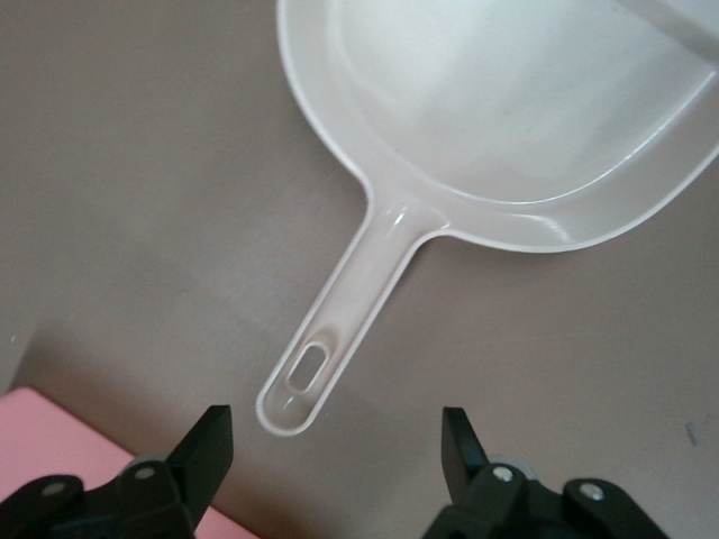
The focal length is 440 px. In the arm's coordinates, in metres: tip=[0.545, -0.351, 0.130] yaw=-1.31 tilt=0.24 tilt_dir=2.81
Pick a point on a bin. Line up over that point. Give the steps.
Bin: at (44, 420)
Where the gripper would land: (374, 309)
Gap right in the image ≈ -0.265 m
Gap up in the image ≈ -0.101 m
Image right, in the arm's axes = (cos(yaw), sin(yaw)) = (cos(-1.31), sin(-1.31)) = (0.258, -0.966)
Image up, in the arm's axes = (-sin(yaw), cos(yaw)) = (0.966, 0.258)
Move = gap right × image right + gap up × image up = -0.265 × (0.258, -0.966) + (-0.101) × (0.966, 0.258) = (-0.166, 0.230) m
New position = tip + move = (0.545, -0.351) + (-0.166, 0.230) = (0.379, -0.121) m
Distance to move = √((-0.166)² + 0.230²) = 0.284 m
Lined up before the move (within 0.02 m)? 0.284 ≥ 0.02, so no
